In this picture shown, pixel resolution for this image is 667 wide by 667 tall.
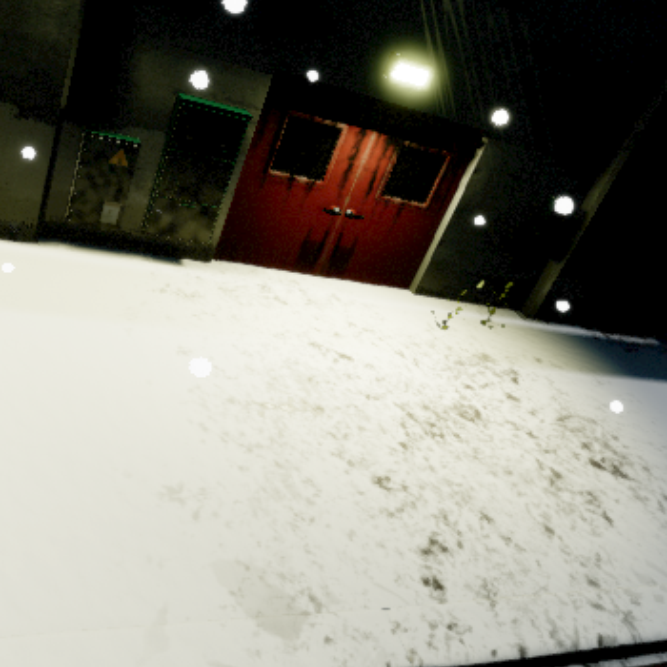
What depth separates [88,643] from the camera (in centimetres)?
301

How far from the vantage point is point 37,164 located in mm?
5445

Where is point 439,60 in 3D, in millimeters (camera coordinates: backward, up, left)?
(-6805, 3100, -1173)

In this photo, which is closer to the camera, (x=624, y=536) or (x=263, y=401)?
(x=263, y=401)

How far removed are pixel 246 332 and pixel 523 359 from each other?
12.6 ft

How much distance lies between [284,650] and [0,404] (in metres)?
2.37

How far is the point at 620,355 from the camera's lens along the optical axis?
31.9ft

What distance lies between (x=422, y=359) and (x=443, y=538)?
8.62ft

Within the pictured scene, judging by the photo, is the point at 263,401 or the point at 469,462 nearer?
the point at 263,401

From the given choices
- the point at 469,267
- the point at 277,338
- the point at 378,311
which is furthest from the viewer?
the point at 469,267

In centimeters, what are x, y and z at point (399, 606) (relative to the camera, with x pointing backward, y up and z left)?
(-408, -163, -36)

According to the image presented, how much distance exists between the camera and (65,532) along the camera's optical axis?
346cm

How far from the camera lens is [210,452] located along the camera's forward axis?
449 centimetres

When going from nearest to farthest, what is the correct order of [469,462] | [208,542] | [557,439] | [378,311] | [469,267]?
1. [208,542]
2. [469,462]
3. [557,439]
4. [378,311]
5. [469,267]

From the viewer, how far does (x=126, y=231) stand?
6.46 meters

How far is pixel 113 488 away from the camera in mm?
3858

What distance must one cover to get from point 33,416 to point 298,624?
2142 mm

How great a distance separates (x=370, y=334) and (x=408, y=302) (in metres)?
1.47

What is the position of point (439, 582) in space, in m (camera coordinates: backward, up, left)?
(-4.40, -1.59, -0.64)

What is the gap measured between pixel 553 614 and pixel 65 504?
324 cm

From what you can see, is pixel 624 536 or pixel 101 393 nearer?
pixel 101 393

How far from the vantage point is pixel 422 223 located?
26.9 ft

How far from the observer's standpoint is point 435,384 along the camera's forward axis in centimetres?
675
